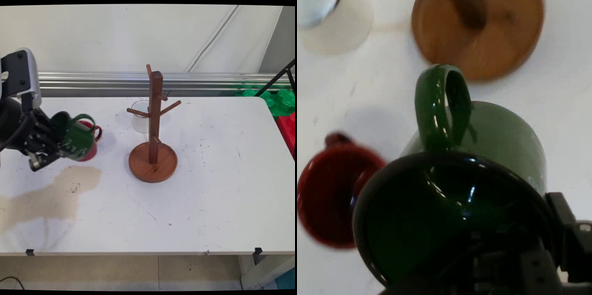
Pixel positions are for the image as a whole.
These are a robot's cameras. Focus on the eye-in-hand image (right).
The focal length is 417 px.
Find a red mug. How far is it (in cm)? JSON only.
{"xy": [327, 193], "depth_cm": 42.2}
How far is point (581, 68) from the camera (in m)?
0.43
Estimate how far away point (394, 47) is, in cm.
49.4
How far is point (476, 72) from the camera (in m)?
0.45
